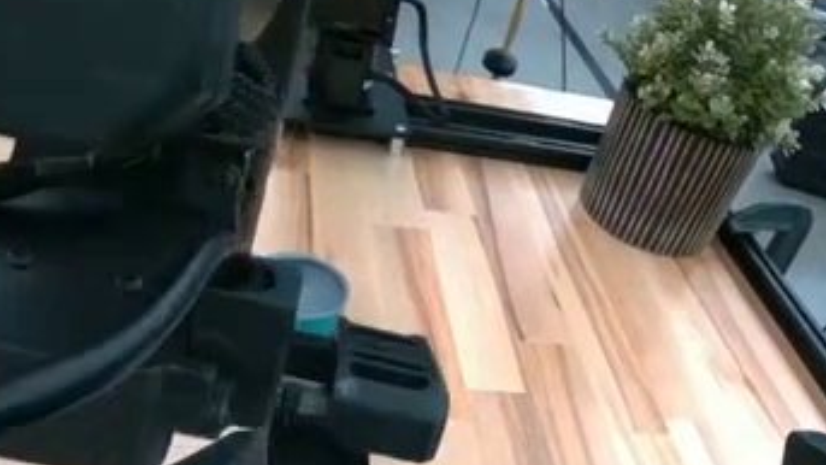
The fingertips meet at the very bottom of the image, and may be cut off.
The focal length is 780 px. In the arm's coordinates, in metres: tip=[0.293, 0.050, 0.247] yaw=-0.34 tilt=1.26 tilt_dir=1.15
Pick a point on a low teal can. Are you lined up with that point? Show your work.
Low teal can: at (328, 292)
Going straight down, the gripper lands: below the picture
Error right in the picture ≈ -0.045 m
Error up in the picture ≈ 0.330 m
Picture right, in the arm's axes = (cos(yaw), sin(yaw)) = (cos(-0.34), sin(-0.34)) = (0.943, -0.333)
Picture up, in the arm's axes = (-sin(yaw), cos(yaw)) = (0.333, 0.943)
Move = error right × picture right + error up × picture up = -0.045 × (0.943, -0.333) + 0.330 × (0.333, 0.943) = (0.067, 0.326) m
Goal = tip + move = (0.293, 0.050) + (0.067, 0.326) = (0.360, 0.376) m
Distance to move = √(0.067² + 0.326²) = 0.333 m
Lined up (within 0.02 m)? 0.333 ≥ 0.02, so no
